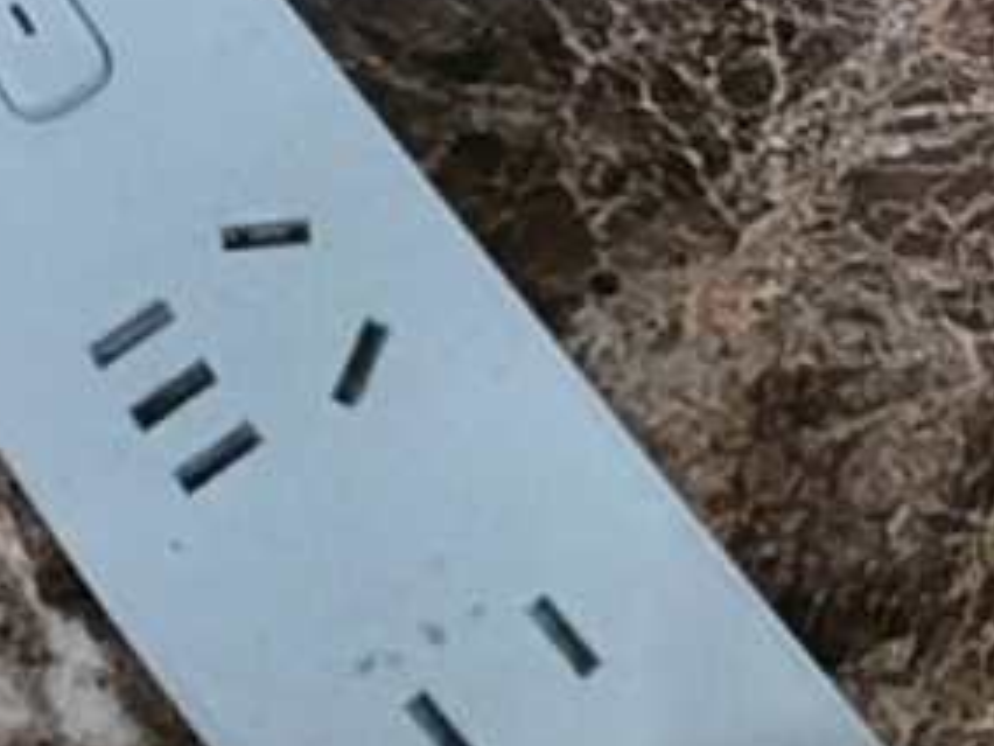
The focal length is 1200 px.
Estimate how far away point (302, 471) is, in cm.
9.4
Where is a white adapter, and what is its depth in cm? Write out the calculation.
Position in the image: (334, 485)
Opposite edges: (140, 656), (545, 333)
Span in pixels = sqrt((545 - 140)^2 + (656 - 333)^2) = 518 px
True span: about 4.3 cm
Depth = focal length * true span / span in pixels = 1200 * 4.3 / 518 = 10.0 cm
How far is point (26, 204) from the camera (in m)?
0.097
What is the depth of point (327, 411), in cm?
9.6
